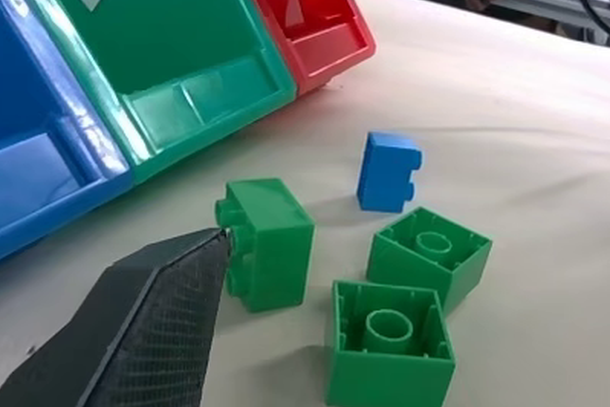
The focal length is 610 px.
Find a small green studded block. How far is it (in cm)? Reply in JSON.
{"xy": [266, 219], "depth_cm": 18.5}
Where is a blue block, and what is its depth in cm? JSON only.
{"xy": [393, 155], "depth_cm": 25.8}
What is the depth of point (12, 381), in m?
0.060
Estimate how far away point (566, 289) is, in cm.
23.7
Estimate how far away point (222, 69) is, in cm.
25.9
